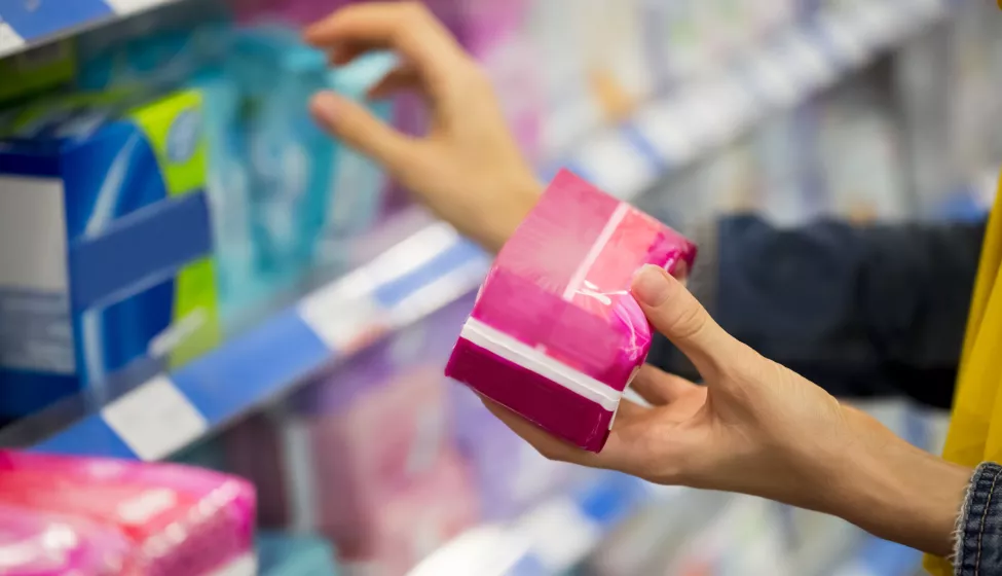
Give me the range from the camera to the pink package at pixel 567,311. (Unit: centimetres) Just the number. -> 76.4
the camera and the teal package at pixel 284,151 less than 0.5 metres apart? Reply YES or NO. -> NO
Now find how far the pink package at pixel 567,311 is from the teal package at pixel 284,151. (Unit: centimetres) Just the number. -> 34.7
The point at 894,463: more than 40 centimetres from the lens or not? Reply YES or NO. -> YES
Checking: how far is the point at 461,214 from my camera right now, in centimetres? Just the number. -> 103.9
